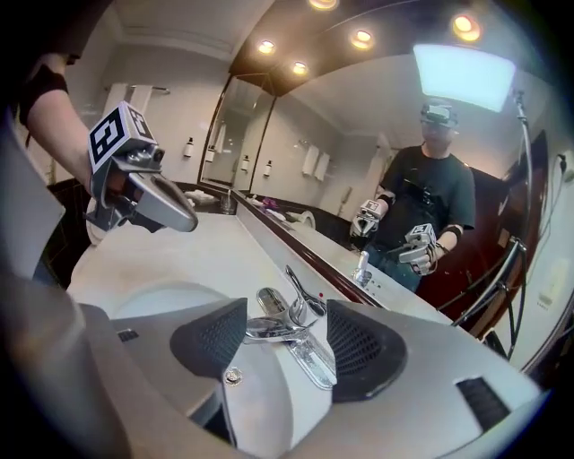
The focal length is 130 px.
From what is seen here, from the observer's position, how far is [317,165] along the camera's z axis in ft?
5.266

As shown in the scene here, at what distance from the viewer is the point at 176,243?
1.291 ft

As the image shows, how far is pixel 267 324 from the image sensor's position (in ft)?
0.591

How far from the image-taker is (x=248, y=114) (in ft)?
3.433

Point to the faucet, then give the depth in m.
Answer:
[285, 316], 0.212 m

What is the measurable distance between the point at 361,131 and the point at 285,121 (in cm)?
104.6

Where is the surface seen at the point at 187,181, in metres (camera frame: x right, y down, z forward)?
(-0.879, -0.441, 0.991)

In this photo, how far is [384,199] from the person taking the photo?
654 millimetres

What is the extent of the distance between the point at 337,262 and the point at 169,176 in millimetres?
1412

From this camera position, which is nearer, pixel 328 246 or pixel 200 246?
pixel 200 246

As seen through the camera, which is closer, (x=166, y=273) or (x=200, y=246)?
(x=166, y=273)

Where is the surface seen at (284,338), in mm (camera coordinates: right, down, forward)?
(-6, 173, 187)

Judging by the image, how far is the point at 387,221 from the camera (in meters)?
0.658

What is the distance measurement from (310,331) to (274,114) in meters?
1.710

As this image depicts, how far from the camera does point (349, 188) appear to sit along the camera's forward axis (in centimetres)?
165.1

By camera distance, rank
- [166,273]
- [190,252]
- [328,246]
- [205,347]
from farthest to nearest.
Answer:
[328,246]
[190,252]
[166,273]
[205,347]

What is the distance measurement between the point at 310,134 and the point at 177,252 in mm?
1771

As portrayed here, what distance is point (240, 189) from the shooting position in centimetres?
136.5
